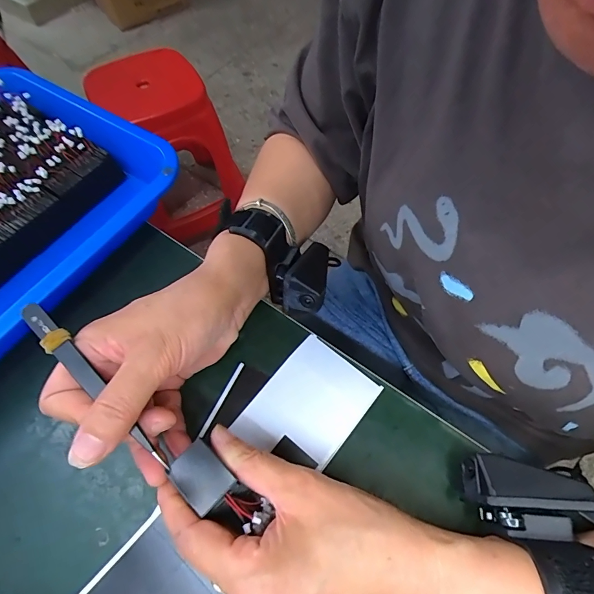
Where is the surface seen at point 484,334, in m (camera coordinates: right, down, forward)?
(0.129, 0.026, 0.261)

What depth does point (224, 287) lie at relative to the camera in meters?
0.235

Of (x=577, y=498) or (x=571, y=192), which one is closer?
(x=571, y=192)

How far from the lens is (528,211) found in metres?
0.206

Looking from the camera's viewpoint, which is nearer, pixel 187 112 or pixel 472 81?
pixel 472 81

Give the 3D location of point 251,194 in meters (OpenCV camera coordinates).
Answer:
(-0.037, -0.084, 0.309)

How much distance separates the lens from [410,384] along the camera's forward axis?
46.5 centimetres

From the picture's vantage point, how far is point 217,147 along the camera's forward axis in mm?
1119

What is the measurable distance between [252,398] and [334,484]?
9.5cm

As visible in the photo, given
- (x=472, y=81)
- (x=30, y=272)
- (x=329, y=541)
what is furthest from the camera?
(x=30, y=272)

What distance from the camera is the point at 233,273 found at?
244mm

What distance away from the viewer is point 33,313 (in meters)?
0.212

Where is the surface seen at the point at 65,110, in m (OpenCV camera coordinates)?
(-0.230, -0.185, 0.377)

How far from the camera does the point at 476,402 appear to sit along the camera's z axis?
0.403 m

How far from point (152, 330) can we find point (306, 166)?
204 mm

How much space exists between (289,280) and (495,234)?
133 millimetres

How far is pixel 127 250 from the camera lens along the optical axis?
1.106ft

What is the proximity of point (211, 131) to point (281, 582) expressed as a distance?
109.4 centimetres

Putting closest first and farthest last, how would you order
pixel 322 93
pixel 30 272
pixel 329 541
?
pixel 329 541
pixel 322 93
pixel 30 272

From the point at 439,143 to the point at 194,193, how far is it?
1.212 m

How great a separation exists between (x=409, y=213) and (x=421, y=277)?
0.049 meters

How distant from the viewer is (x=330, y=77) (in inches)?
11.05

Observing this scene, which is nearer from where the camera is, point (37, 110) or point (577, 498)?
point (577, 498)
